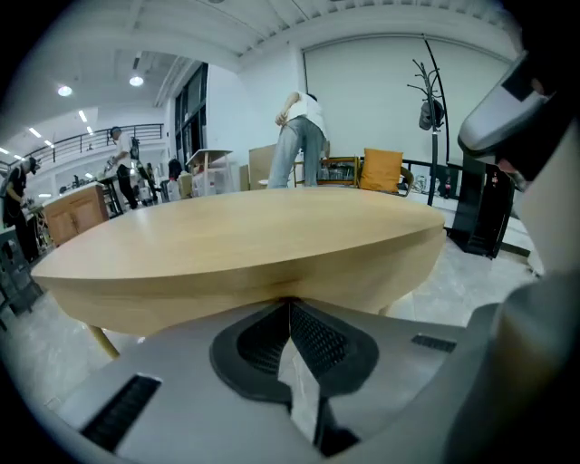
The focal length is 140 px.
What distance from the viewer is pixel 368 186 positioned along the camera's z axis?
115.0 cm

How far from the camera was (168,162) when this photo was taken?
4.29 meters

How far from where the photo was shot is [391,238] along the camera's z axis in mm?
97

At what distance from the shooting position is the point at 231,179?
228.3cm

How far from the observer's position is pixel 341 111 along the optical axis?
4.426ft

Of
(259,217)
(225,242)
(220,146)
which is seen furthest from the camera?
(220,146)

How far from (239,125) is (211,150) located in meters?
0.76

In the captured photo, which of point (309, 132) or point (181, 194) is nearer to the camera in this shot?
point (309, 132)

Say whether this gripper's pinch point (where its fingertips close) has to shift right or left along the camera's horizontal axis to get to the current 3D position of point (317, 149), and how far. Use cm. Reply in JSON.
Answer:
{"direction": "right", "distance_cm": 21.4}

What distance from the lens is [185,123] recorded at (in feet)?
11.19

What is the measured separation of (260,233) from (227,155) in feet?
8.28

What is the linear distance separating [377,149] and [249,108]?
2.08 m

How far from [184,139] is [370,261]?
248.96 inches

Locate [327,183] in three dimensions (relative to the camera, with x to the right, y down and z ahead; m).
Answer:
(0.399, -0.504, 1.339)

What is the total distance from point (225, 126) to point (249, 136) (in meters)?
0.81

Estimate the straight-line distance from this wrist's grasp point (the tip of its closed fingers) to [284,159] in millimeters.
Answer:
951

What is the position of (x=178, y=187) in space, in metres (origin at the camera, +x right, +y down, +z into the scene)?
(-2.479, -1.014, 2.498)

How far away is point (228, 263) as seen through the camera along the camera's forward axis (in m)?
0.07

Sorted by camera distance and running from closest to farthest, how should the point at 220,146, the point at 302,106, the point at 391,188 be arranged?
1. the point at 302,106
2. the point at 391,188
3. the point at 220,146

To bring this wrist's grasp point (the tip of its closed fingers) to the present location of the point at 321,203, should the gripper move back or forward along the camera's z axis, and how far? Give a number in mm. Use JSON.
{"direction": "forward", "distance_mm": 105}

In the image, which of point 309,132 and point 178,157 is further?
point 178,157

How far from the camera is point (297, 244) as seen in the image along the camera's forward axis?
0.09 metres

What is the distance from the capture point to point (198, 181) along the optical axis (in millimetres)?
2157

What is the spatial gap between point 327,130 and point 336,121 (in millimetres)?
160

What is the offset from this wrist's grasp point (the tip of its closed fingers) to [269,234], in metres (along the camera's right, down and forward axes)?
(-0.024, -0.052, 0.001)

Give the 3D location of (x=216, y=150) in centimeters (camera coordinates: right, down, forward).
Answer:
(-113.9, -127.9, 181.6)
